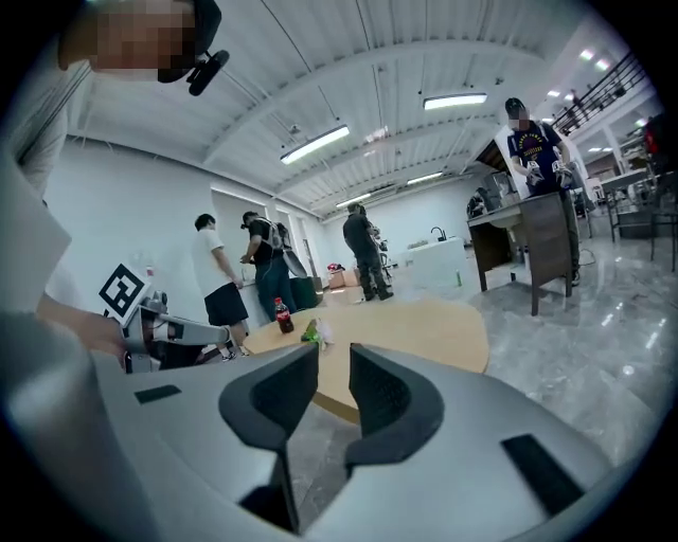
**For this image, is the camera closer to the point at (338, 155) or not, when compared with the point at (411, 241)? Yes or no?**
yes

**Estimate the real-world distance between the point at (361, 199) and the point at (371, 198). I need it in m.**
0.34 metres

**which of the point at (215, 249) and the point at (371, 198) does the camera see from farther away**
the point at (371, 198)

